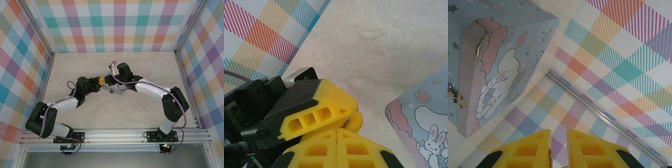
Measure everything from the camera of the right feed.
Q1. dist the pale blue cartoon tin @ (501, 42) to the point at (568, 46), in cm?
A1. 56.5

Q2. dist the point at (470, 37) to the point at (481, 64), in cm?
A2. 2.1

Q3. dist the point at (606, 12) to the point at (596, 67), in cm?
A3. 25.3

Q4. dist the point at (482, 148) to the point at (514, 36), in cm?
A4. 71.9

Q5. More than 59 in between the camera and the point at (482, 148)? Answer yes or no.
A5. No.

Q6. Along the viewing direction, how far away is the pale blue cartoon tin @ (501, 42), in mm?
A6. 106

